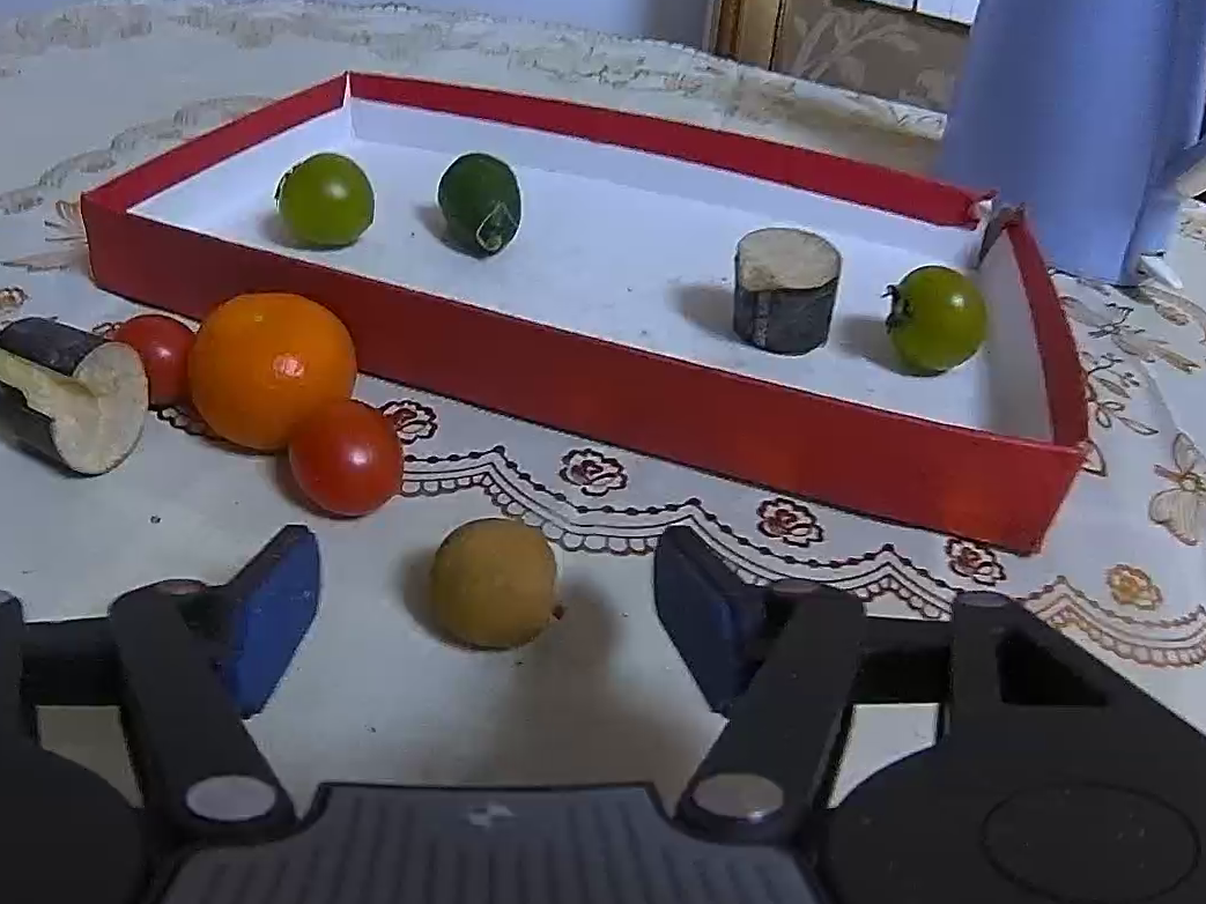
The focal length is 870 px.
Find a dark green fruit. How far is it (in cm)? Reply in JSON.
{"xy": [480, 201], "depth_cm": 30.7}
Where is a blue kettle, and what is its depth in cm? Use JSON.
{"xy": [1099, 53], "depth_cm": 31.8}
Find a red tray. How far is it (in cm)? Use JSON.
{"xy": [798, 458], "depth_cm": 20.7}
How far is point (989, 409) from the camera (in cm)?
25.0
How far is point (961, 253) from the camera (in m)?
0.34
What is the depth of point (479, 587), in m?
0.16
